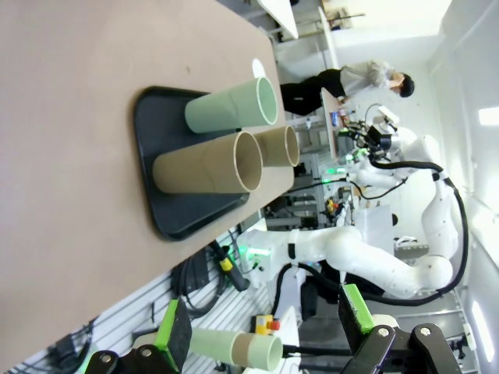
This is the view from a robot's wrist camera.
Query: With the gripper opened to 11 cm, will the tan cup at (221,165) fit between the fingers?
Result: yes
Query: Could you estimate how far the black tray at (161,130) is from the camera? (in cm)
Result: 46.0 cm
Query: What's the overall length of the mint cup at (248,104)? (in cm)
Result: 17.2 cm
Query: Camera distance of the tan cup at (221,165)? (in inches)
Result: 14.2 in
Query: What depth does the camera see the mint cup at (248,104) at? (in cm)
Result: 44.4 cm
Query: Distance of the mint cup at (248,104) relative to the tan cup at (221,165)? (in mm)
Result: 140 mm
